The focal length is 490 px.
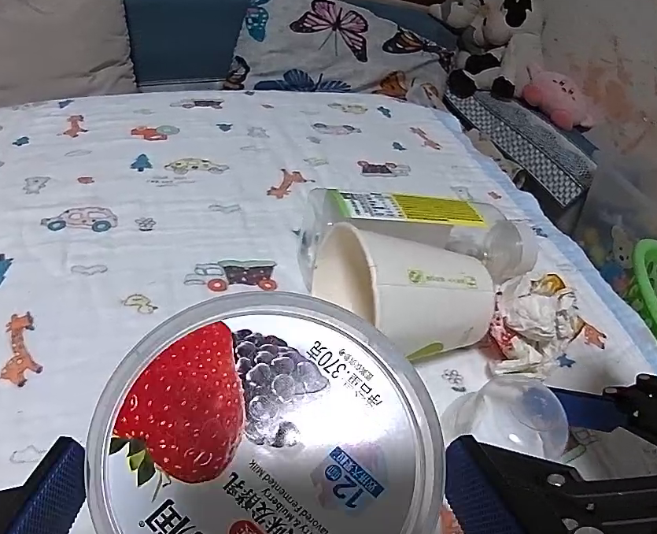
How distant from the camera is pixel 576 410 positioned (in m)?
0.22

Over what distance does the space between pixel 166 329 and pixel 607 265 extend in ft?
3.25

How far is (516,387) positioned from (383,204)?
0.13m

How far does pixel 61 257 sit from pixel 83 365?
0.297 feet

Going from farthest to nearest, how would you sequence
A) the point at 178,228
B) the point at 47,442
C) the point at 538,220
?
the point at 538,220
the point at 178,228
the point at 47,442

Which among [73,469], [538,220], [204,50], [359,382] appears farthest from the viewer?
[204,50]

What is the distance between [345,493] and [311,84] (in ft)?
3.75

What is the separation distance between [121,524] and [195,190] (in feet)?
0.95

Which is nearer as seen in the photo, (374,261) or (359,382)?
(359,382)

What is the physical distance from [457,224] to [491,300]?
0.06m

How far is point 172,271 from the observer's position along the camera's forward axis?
27.9 cm

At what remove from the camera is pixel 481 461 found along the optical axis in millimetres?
99

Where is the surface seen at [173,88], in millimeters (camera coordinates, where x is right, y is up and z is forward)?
(-379, 461, 1131)

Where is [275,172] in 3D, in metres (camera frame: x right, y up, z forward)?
(-0.042, 0.079, 0.396)

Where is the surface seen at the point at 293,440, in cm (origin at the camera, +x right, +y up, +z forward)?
(-0.8, -4.0, 10.7)

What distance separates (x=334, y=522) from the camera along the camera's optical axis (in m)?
0.10

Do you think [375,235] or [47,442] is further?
[375,235]

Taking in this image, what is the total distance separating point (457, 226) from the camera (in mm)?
287

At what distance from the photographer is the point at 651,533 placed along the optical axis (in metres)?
0.11

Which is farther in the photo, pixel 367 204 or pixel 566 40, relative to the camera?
pixel 566 40

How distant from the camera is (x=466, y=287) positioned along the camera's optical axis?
24.1 cm

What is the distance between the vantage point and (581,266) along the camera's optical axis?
39.0 centimetres

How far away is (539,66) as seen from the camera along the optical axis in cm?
120.0
